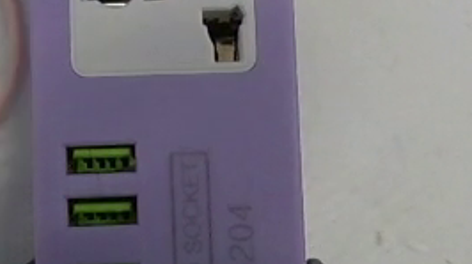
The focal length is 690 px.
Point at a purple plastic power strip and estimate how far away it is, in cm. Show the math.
Location: (213, 241)
Opposite edges: (33, 76), (295, 65)
Span in the image = sqrt((295 - 33)^2 + (76 - 65)^2) = 262 px
Actual span ≈ 4.8 cm
Depth = focal length * actual span / span in the image = 690 * 4.8 / 262 = 12.6 cm
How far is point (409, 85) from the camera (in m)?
0.19
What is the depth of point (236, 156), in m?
0.12
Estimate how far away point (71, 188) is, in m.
0.12
